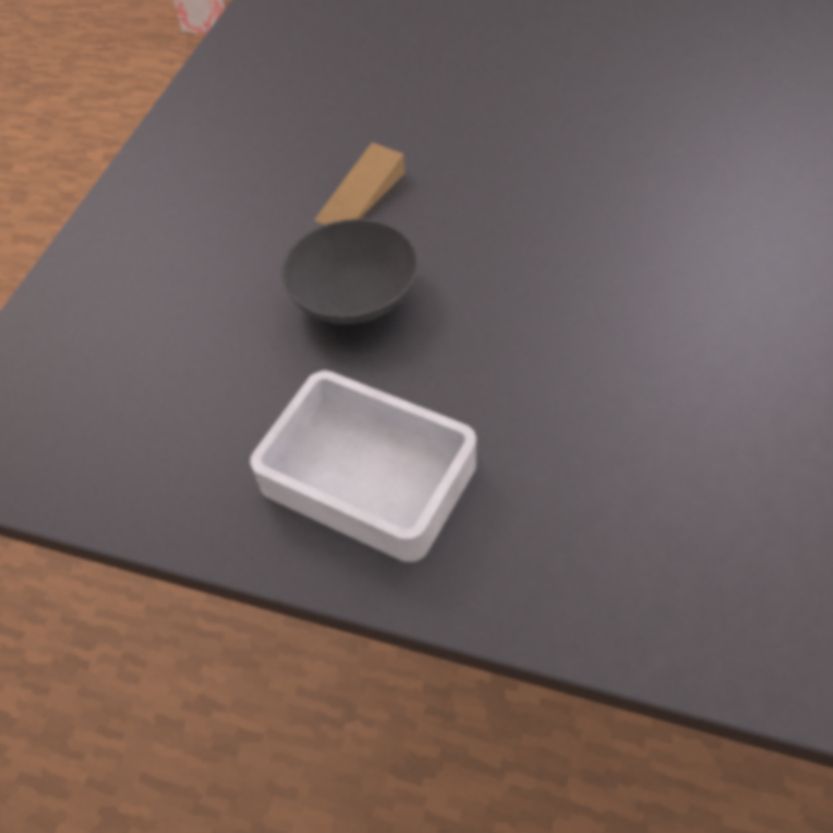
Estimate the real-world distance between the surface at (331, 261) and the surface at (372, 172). 144 mm
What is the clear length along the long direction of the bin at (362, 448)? 157 mm
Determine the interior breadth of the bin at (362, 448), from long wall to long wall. 109 mm
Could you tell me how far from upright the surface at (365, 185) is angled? 77°
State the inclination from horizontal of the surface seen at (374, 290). 1°
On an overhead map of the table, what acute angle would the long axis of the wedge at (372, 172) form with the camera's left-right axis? 56°
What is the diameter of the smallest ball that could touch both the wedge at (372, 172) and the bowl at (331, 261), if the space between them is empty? 39 mm
